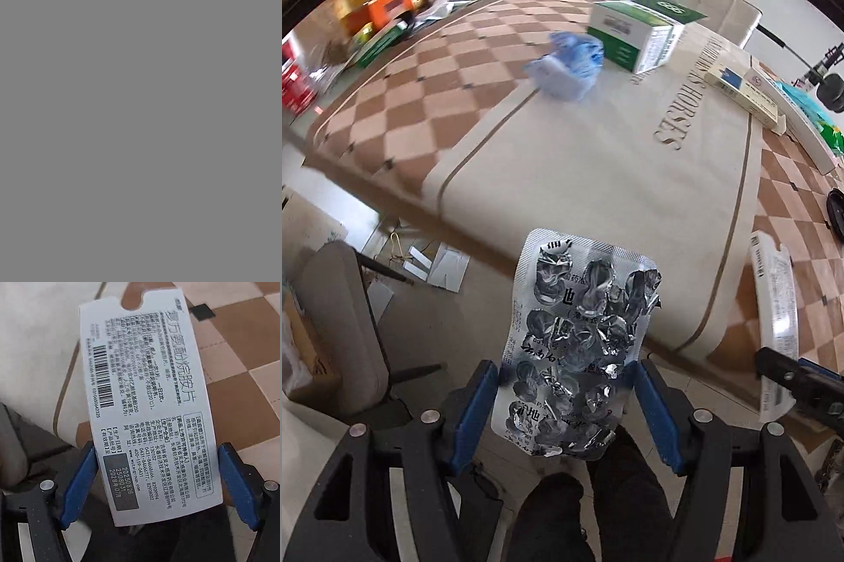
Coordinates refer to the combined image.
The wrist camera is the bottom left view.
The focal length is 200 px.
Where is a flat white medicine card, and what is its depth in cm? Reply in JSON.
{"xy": [150, 406], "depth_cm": 11.1}
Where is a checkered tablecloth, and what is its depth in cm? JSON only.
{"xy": [273, 328], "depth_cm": 13.1}
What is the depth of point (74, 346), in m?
0.170
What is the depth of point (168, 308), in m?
0.120
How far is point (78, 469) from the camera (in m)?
0.085
